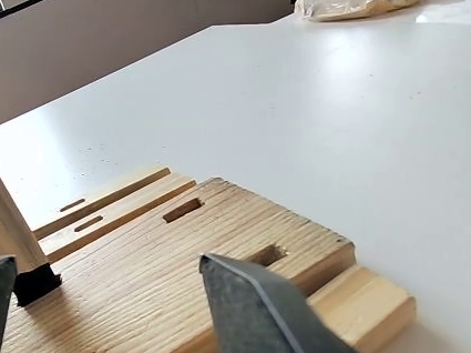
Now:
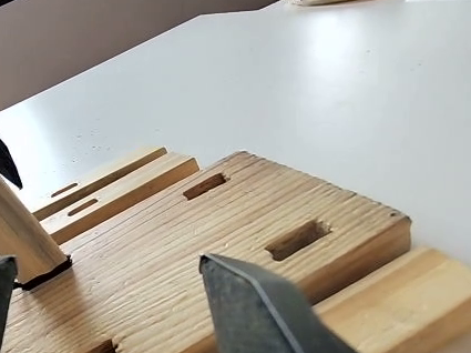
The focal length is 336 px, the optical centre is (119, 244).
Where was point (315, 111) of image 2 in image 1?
[311, 135]
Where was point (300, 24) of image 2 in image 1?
[310, 41]
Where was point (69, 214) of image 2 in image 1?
[70, 228]
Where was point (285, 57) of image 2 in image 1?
[290, 76]
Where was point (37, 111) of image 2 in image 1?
[50, 119]
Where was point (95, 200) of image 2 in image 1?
[100, 218]
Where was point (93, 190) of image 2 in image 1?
[97, 208]
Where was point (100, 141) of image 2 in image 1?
[106, 154]
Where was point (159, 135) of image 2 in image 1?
[164, 153]
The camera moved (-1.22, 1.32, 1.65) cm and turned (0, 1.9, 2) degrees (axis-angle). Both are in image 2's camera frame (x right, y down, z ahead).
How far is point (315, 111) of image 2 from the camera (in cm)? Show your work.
Same point in image 1: (311, 135)
Lens distortion: small
With the camera's turn undone = (311, 135) rotated by (0, -1.9, -2) degrees = (293, 131)
Disparity in x = 293 - 315 = -22 px
Pixels from centre = 293 - 119 = 174 px
Depth = (focal length * move right - pixels from centre * move ahead) / disparity = (336 * (-1.22) - 174 * 1.65) / (-22) = (-409.92 - 287.1) / (-22) = -697.02 / (-22) = 31.7 cm
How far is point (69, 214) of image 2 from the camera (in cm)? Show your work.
Same point in image 1: (70, 228)
Lens distortion: small
With the camera's turn undone = (70, 228) rotated by (0, -1.9, -2) degrees = (58, 230)
Disparity in y = 230 - 214 = 16 px
Pixels from centre = 230 - 244 = -14 px
Depth = (focal length * move down - pixels from centre * move ahead) / disparity = (336 * 1.32 - (-14) * 1.65) / 16 = (443.52 - (-23.1)) / 16 = 466.62 / 16 = 29.2 cm
